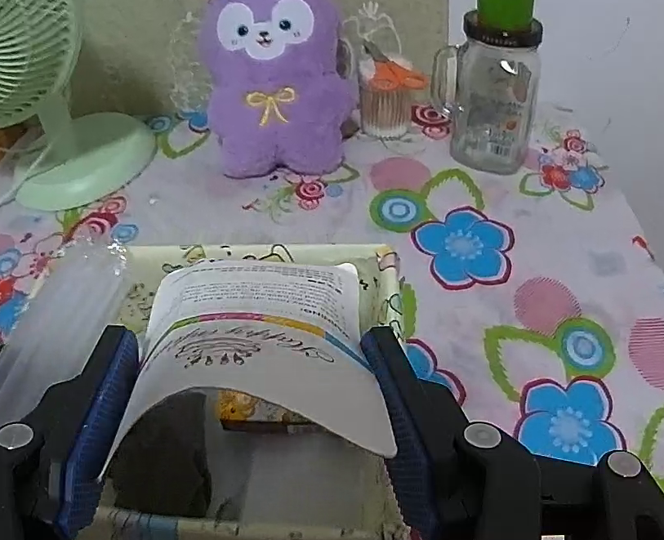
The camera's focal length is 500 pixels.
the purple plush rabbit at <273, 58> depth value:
41.6 centimeters.
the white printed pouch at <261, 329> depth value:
11.5 centimeters.
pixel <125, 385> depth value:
10.0 centimeters.
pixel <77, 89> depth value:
55.0 centimeters.
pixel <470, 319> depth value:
34.6 centimeters.
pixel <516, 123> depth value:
41.5 centimeters.
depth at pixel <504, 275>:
37.2 centimeters.
